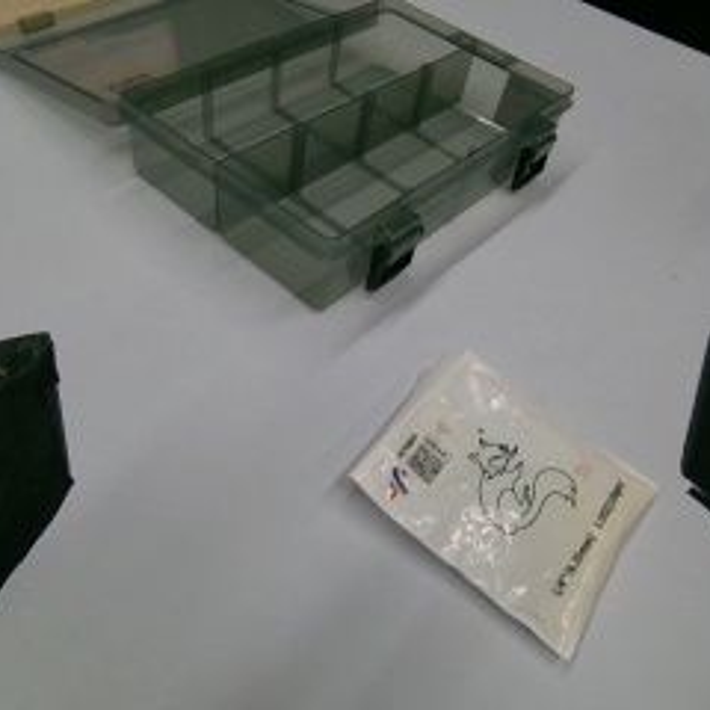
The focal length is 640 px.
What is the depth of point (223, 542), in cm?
20.0
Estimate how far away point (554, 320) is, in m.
0.28
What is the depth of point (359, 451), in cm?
22.8
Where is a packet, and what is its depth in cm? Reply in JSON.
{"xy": [507, 495], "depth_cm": 22.3}
